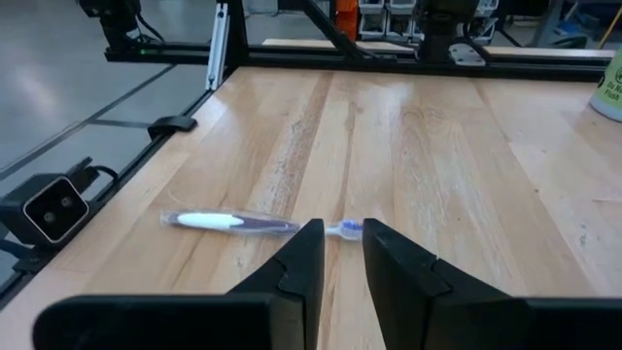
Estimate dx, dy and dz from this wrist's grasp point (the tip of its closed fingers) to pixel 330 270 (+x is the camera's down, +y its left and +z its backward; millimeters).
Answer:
(55, -4, -136)

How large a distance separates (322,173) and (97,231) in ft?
0.71

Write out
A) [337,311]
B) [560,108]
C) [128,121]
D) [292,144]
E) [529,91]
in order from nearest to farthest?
[337,311] → [292,144] → [560,108] → [529,91] → [128,121]

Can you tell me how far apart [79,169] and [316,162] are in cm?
23.1

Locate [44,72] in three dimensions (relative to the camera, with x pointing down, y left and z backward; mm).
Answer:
(-944, 2427, -2828)

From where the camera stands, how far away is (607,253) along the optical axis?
0.830 ft

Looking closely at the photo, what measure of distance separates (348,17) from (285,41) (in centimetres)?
179.0

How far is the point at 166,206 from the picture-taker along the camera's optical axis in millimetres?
304

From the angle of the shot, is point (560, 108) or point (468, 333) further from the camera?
point (560, 108)

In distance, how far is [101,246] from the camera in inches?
10.49

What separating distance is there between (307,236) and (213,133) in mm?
353

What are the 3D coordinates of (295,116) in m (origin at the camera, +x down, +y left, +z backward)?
(-0.084, 0.022, -0.441)

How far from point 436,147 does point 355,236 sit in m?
0.18

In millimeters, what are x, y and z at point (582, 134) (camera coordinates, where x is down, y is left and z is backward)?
(-53, -340, -392)

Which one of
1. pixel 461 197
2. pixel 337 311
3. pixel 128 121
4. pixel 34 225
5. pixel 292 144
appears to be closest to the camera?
pixel 337 311

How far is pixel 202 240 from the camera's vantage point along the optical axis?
0.885ft

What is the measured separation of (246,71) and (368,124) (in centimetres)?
28.1

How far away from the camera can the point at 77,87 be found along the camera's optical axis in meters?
2.56

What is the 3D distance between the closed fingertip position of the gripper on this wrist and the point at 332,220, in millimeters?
179

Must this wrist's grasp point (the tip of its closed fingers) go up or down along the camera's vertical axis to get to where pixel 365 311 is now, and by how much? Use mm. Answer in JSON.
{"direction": "down", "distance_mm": 75}

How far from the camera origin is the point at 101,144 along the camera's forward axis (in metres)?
1.87

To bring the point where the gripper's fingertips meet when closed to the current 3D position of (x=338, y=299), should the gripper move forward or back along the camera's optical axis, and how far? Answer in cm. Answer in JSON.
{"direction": "forward", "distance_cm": 11.6}

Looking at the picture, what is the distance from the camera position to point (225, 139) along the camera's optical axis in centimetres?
39.8

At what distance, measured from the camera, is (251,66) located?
59.8cm

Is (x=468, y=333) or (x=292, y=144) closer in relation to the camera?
(x=468, y=333)

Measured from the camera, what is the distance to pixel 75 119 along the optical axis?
212.5 centimetres

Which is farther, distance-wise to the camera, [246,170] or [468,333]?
[246,170]
